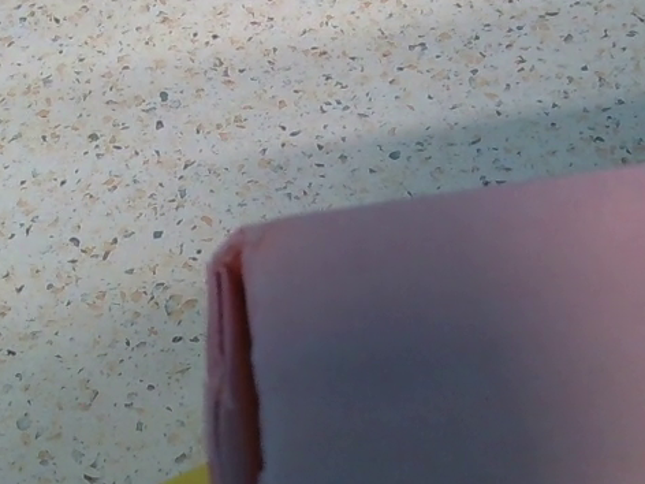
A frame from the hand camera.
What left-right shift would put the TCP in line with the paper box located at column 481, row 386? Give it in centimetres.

1.1 centimetres right

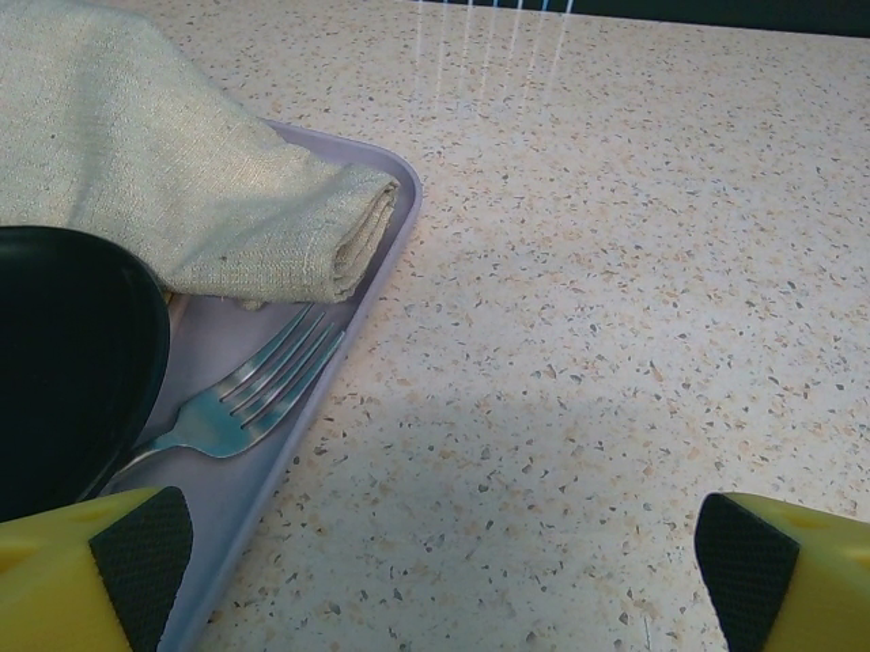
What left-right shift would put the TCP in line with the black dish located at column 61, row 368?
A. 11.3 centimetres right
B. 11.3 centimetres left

B.

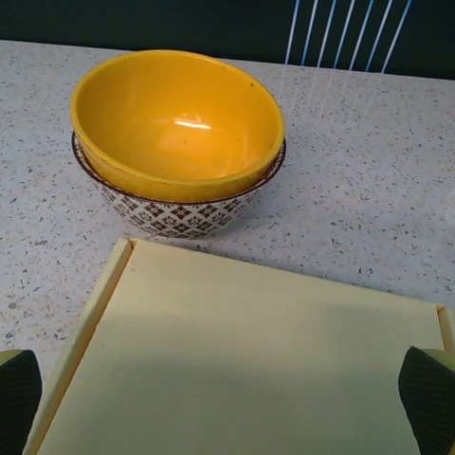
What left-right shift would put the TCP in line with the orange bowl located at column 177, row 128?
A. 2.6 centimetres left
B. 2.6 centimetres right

A.

